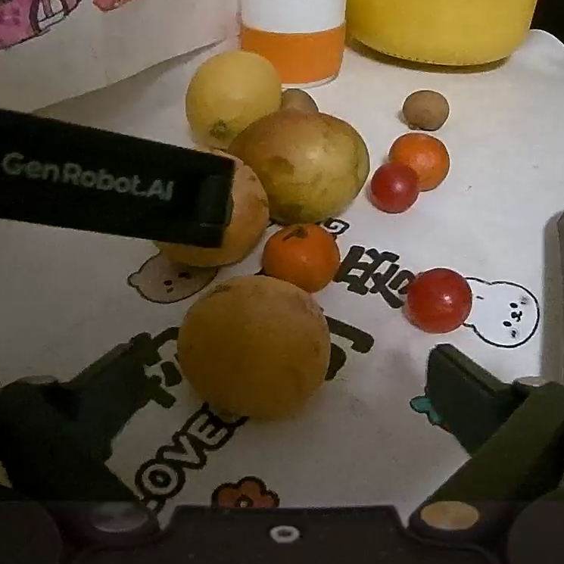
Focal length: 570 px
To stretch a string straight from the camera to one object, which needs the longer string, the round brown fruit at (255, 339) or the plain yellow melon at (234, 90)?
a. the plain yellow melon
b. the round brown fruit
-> a
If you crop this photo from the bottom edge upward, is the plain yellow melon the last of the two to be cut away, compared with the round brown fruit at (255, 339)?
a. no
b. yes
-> b
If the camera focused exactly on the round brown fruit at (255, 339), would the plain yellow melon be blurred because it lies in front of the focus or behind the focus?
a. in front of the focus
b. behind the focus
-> b
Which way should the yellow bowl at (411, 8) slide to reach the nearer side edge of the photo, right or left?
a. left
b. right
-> b
